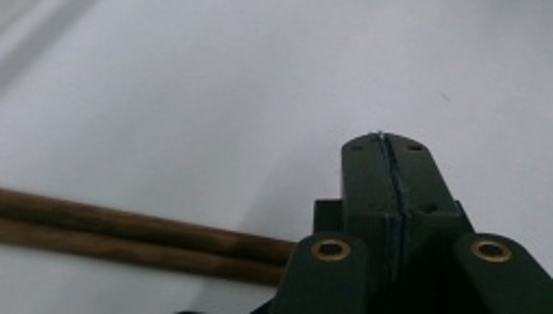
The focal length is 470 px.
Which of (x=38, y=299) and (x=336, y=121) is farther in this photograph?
(x=336, y=121)

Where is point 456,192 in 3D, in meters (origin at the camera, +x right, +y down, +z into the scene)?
(0.057, 0.011, 0.144)

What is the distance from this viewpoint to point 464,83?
16.3 centimetres

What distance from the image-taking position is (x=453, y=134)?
0.15m

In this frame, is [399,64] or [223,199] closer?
[223,199]

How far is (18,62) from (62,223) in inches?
2.32

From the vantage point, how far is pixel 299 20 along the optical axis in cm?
17.2

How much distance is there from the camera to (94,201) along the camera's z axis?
0.458 feet

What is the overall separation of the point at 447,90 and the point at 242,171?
7.7 centimetres

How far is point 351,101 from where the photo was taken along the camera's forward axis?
15.8 cm

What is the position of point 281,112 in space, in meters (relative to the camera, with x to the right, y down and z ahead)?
(0.002, -0.015, 0.155)

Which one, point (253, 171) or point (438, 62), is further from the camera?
point (438, 62)

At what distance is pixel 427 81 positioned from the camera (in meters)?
0.16

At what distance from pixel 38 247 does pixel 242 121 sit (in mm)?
65

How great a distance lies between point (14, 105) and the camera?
0.501ft

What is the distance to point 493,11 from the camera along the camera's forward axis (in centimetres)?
17.8

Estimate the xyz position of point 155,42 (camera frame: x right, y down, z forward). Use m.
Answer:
(-0.040, -0.039, 0.165)

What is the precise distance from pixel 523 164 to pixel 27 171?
0.15 meters

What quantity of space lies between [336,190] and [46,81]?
0.316 feet

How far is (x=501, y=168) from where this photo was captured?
0.15 meters

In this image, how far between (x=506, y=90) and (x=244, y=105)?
9.4 centimetres
